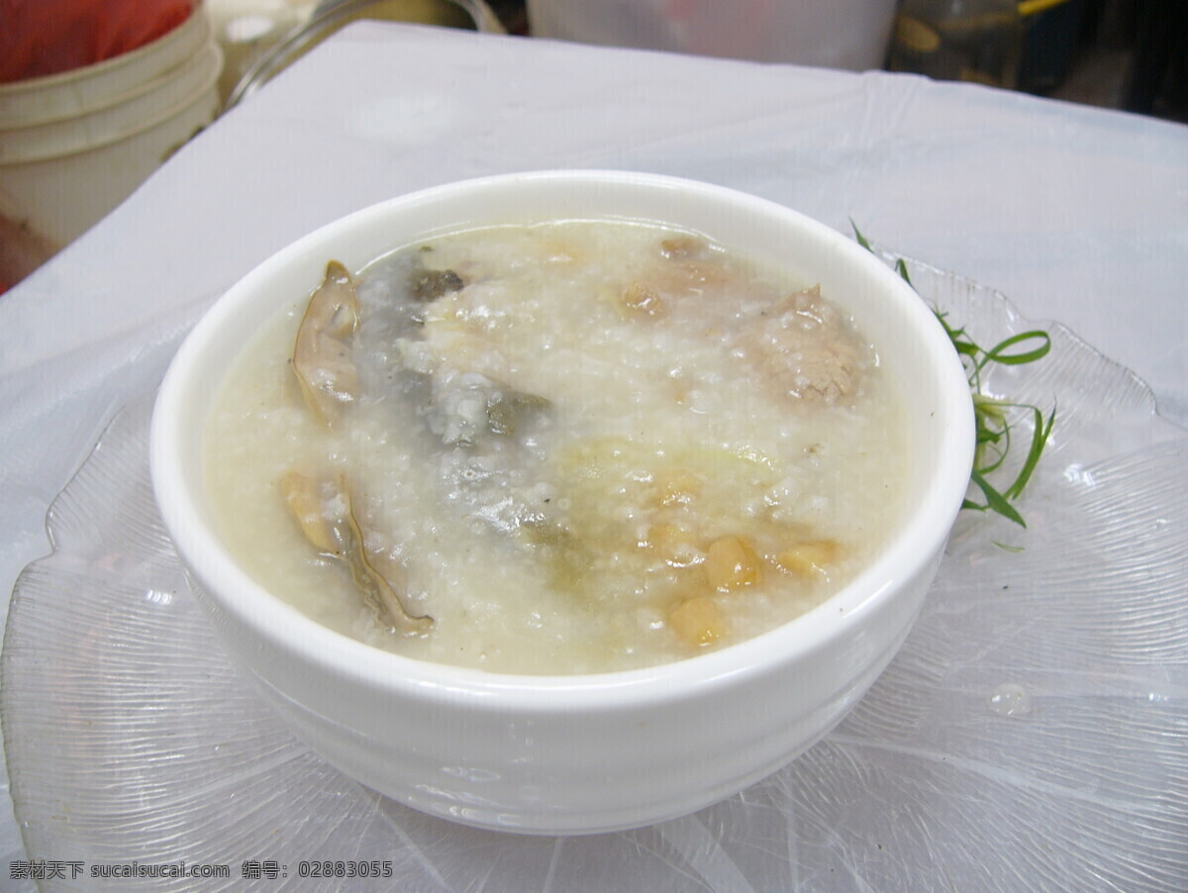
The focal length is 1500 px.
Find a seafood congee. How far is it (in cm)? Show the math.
Location: (557, 448)
Opposite edges: (206, 453), (904, 445)
Apparent size = √((904 − 206)² + (453 − 445)²) = 698 px
Physical size ≈ 14.4 cm
Depth = focal length × physical size ÷ apparent size = 1500 × 14.4 ÷ 698 = 30.9 cm
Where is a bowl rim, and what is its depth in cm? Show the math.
Location: (589, 685)
Opposite edges: (161, 513), (963, 495)
Apparent size = √((963 − 161)² + (513 − 495)²) = 802 px
Physical size ≈ 14.3 cm
Depth = focal length × physical size ÷ apparent size = 1500 × 14.3 ÷ 802 = 26.7 cm
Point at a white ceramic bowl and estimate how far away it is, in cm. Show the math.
Location: (572, 718)
Opposite edges: (210, 617), (964, 486)
Apparent size = √((964 − 210)² + (617 − 486)²) = 765 px
Physical size ≈ 13.9 cm
Depth = focal length × physical size ÷ apparent size = 1500 × 13.9 ÷ 765 = 27.3 cm
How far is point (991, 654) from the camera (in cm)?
33.1
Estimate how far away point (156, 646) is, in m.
0.334
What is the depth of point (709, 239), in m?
0.367
